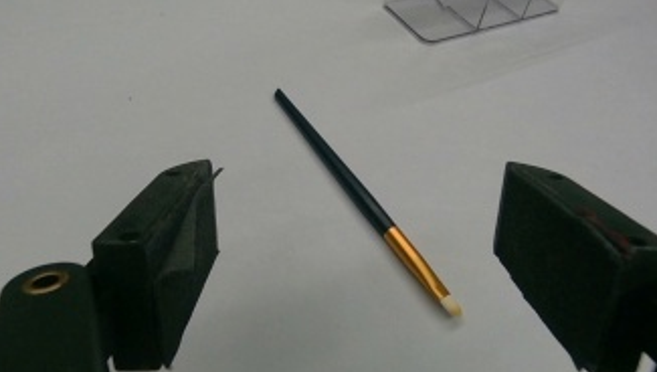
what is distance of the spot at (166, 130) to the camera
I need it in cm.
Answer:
Somewhere near 22.7 centimetres.
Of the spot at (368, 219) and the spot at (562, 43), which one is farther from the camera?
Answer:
It's the spot at (562, 43).
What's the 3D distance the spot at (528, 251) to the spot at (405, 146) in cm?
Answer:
Looks like 14.8 centimetres.
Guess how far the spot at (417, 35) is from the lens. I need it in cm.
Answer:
30.1 centimetres, roughly.
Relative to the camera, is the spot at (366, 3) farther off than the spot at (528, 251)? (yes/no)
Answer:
Yes
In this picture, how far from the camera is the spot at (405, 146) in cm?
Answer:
The camera is 23.4 centimetres from the spot at (405, 146).
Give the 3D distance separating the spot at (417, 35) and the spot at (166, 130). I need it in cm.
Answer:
It's about 18.0 centimetres.
